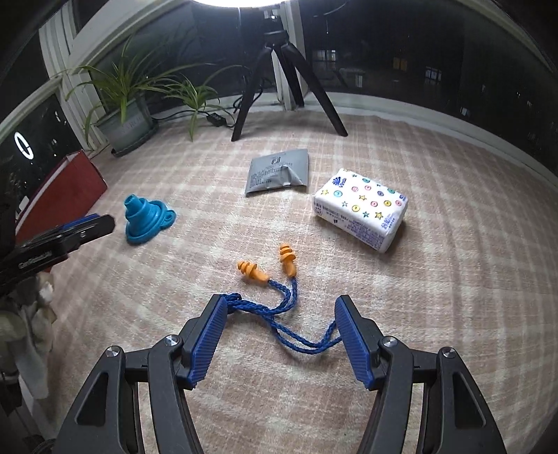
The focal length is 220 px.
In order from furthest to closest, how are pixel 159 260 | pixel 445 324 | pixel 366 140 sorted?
pixel 366 140, pixel 159 260, pixel 445 324

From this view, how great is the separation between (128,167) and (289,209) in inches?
14.33

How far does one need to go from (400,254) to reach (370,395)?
0.378 feet

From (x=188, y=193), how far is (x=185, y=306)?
14.6 centimetres

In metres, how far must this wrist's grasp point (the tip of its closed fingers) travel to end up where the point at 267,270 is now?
0.048

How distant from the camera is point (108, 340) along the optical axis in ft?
0.480

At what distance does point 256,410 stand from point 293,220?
0.528 feet

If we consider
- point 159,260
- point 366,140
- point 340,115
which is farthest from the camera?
point 340,115

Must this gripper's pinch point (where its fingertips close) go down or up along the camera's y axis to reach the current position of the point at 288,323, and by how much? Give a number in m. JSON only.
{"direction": "down", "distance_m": 0.021}

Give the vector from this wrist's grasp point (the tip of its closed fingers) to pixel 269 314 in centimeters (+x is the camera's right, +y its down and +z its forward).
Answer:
(-0.9, 1.4, 1.6)

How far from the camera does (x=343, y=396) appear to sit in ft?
0.363

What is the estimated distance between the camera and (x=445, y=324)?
0.123 meters

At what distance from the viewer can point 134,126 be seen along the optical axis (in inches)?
14.15

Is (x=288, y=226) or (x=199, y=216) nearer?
(x=288, y=226)

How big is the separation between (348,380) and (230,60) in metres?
0.538

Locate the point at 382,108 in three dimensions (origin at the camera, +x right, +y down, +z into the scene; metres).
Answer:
(0.197, -0.258, 0.323)

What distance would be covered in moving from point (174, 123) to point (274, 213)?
1.432 feet

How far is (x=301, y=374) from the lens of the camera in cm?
12.4

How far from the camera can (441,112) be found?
29.1 centimetres

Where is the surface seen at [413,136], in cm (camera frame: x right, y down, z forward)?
(22.1, -17.6, 27.6)

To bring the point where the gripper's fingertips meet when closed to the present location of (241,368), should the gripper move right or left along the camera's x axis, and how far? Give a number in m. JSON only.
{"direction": "left", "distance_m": 0.028}

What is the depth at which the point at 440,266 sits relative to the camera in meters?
0.150

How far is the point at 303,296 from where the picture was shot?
0.157 meters

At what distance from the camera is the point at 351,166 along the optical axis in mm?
237

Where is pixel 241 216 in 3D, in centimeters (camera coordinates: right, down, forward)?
(-3.8, -2.5, 21.1)

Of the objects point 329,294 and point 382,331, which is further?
point 329,294
